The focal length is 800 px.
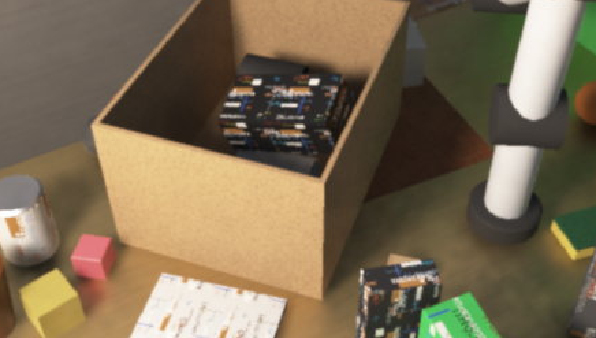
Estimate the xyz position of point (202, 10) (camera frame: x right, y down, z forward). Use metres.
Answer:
(-0.142, -0.238, 1.197)

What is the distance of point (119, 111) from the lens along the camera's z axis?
1.032 metres

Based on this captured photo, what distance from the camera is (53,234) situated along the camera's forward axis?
111.2cm

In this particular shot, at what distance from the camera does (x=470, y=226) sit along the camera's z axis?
1.149 meters

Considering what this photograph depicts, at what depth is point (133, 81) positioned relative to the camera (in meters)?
1.047

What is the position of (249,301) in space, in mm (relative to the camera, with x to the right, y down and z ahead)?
(-63, 172, 1049)

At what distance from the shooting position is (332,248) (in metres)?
1.054

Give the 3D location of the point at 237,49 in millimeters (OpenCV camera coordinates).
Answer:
(-103, -202, 1354)

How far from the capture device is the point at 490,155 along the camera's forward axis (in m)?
1.259

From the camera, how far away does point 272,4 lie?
4.142 ft

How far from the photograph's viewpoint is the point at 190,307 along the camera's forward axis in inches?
41.12

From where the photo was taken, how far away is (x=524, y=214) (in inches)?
44.25
